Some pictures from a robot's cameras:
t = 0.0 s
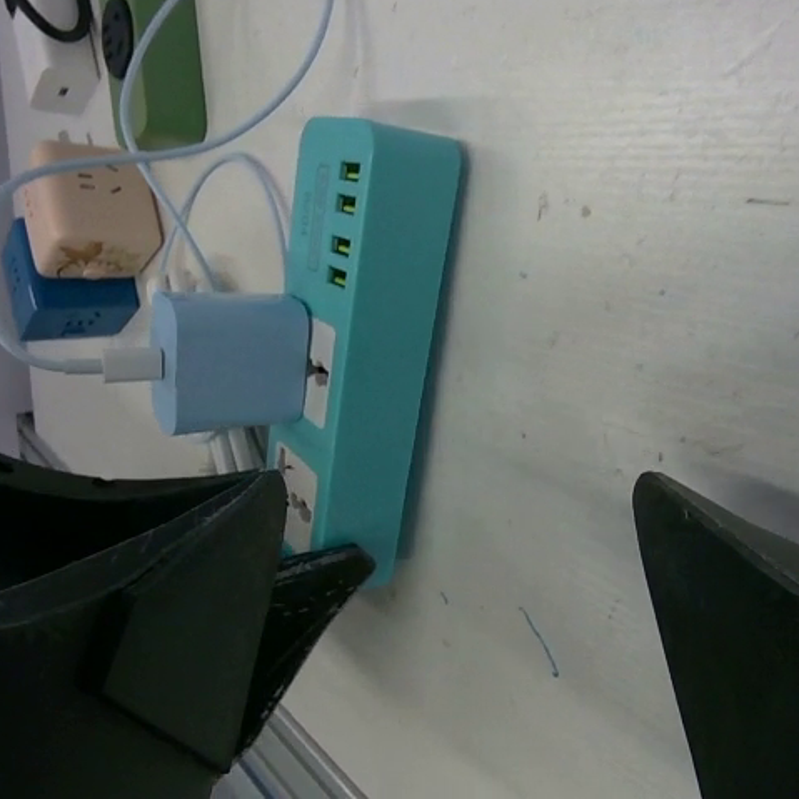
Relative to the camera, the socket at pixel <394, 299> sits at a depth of 0.200 m.
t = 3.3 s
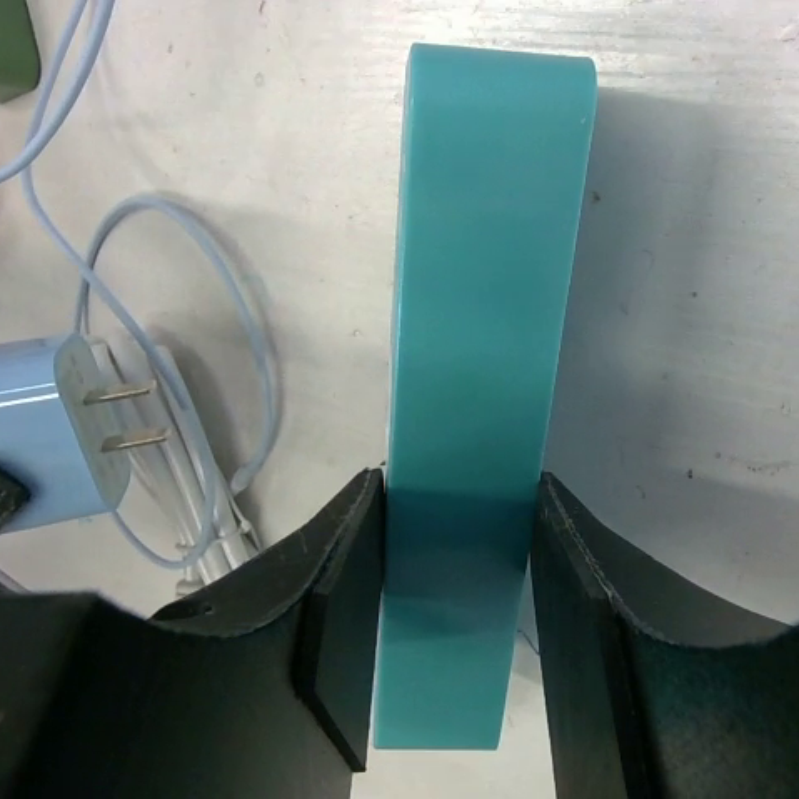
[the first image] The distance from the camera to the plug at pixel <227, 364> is 0.196 m.
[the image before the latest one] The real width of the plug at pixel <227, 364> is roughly 0.042 m.
